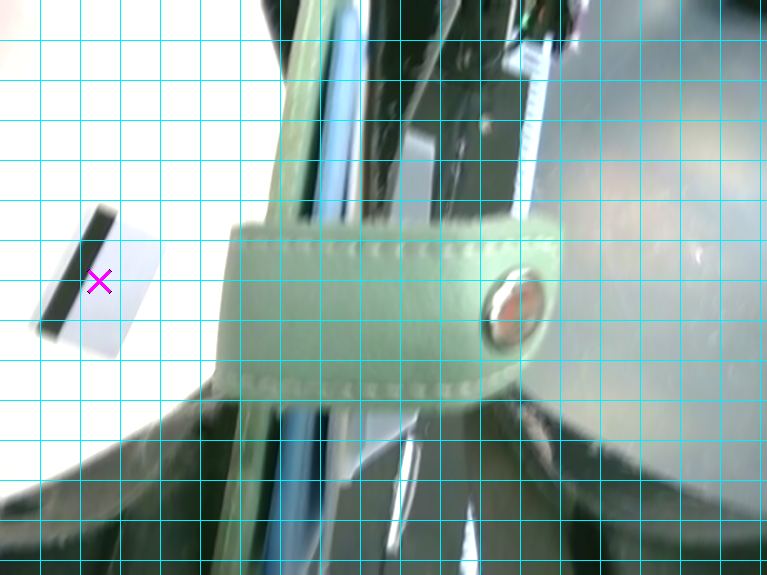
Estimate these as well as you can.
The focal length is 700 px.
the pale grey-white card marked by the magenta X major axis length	3 inches
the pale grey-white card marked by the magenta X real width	2 inches
